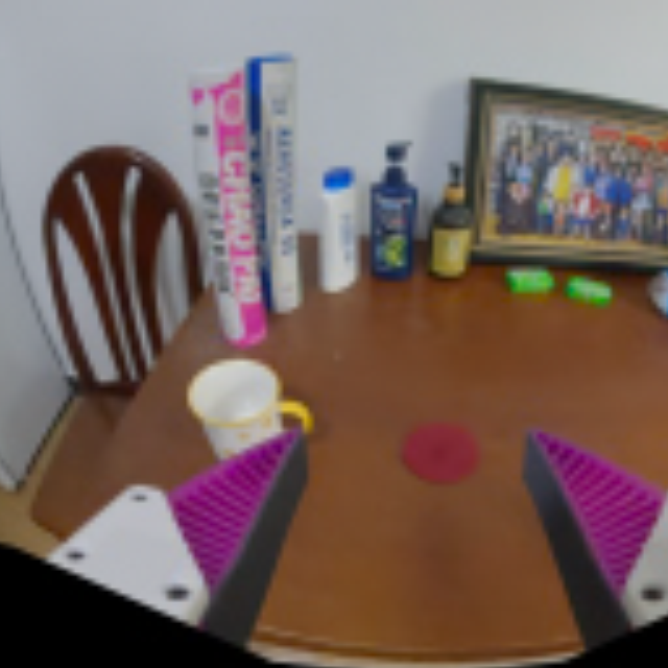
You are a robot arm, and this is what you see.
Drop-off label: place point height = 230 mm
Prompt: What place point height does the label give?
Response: 230 mm

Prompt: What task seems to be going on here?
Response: A gripper seems to be getting ready to move the mug, perhaps onto the round red coaster.

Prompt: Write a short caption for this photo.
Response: Gripper over a cluttered wooden table

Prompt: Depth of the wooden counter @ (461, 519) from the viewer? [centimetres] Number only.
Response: 43.8

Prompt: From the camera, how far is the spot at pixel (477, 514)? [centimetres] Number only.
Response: 44.0

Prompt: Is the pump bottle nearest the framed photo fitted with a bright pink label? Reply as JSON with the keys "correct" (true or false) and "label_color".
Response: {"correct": false, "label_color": "yellow"}

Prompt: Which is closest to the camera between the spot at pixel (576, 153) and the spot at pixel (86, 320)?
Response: spot at pixel (576, 153)

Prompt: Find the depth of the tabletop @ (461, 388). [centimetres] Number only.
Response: 58.6

